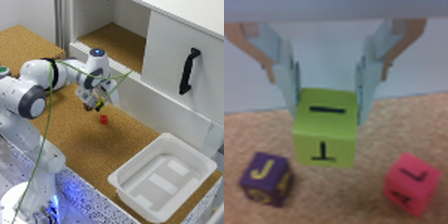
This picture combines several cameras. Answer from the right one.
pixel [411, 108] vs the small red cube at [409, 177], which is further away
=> pixel [411, 108]
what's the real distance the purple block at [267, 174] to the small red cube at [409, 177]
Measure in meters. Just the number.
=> 0.123
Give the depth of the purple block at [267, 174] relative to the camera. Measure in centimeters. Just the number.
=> 25.0
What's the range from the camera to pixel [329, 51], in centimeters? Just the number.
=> 31.1
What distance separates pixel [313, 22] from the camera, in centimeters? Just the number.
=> 28.5
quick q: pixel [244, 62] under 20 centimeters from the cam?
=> No.
